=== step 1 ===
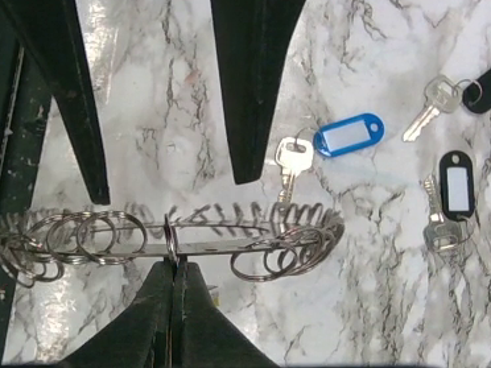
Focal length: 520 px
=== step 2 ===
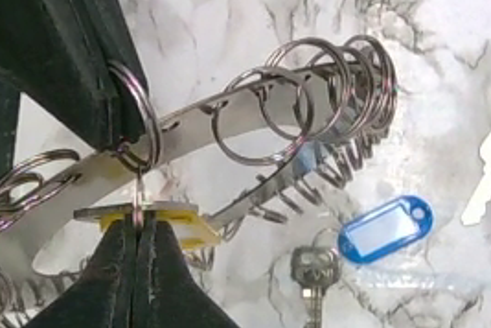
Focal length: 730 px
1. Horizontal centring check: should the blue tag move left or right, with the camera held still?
Left
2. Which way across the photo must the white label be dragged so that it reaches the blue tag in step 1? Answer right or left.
Left
